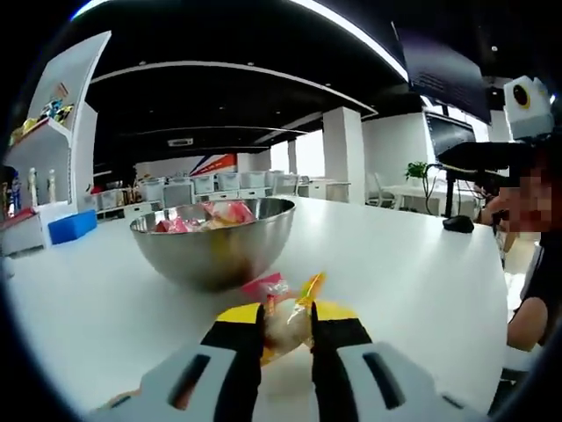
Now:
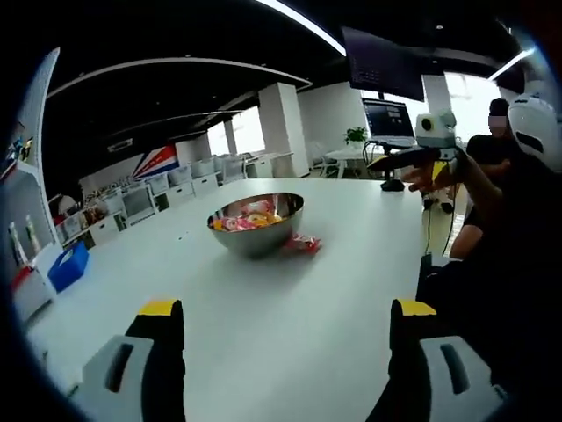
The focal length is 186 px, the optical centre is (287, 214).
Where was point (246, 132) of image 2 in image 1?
[308, 155]
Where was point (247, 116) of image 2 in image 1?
[311, 139]
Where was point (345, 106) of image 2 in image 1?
[409, 140]
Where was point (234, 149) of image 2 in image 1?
[294, 170]
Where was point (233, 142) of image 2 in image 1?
[294, 163]
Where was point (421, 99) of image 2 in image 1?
[488, 121]
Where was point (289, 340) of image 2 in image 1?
out of view
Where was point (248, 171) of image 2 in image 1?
[300, 193]
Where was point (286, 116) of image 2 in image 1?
[348, 143]
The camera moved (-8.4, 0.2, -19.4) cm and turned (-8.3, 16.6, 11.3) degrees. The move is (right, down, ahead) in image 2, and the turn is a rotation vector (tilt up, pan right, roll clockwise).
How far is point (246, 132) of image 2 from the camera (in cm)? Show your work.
Same point in image 1: (308, 155)
Lens distortion: too large to triangulate
Estimated depth ~ 548.3 cm
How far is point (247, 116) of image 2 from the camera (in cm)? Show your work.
Same point in image 1: (311, 139)
Lens distortion: too large to triangulate
Estimated depth ~ 527.5 cm
